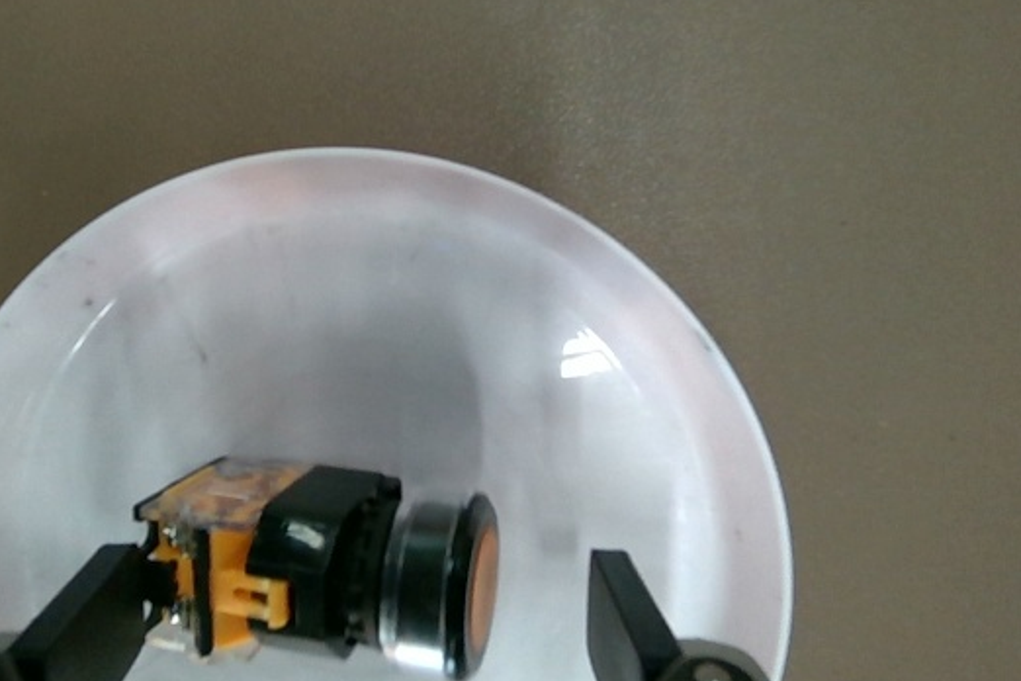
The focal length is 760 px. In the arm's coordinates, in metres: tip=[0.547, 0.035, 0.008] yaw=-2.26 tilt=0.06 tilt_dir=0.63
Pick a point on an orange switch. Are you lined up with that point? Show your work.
Orange switch: pixel (321, 574)
Going straight down, the gripper lands at: (373, 568)
Error right in the picture ≈ -0.006 m
Error up in the picture ≈ 0.013 m
Picture right, in the arm's axes = (cos(yaw), sin(yaw)) = (cos(-2.26), sin(-2.26)) = (-0.636, -0.772)
Picture up, in the arm's axes = (-sin(yaw), cos(yaw)) = (0.772, -0.636)
Move = error right × picture right + error up × picture up = -0.006 × (-0.636, -0.772) + 0.013 × (0.772, -0.636) = (0.014, -0.004) m
Target = tip + move = (0.547, 0.035) + (0.014, -0.004) = (0.561, 0.031) m
Length of the move = √(0.014² + (-0.004)²) = 0.015 m
Lined up (within 0.02 m)? 0.015 < 0.02, so yes
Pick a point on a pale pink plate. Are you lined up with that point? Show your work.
Pale pink plate: pixel (362, 310)
Going straight down, the gripper lands at: (373, 568)
Error right in the picture ≈ -0.002 m
Error up in the picture ≈ 0.056 m
Picture right, in the arm's axes = (cos(yaw), sin(yaw)) = (cos(-2.26), sin(-2.26)) = (-0.636, -0.772)
Picture up, in the arm's axes = (-sin(yaw), cos(yaw)) = (0.772, -0.636)
Move = error right × picture right + error up × picture up = -0.002 × (-0.636, -0.772) + 0.056 × (0.772, -0.636) = (0.045, -0.034) m
Target = tip + move = (0.547, 0.035) + (0.045, -0.034) = (0.592, 0.001) m
Length of the move = √(0.045² + (-0.034)²) = 0.056 m
Lined up (within 0.02 m)? 0.056 ≥ 0.02, so no
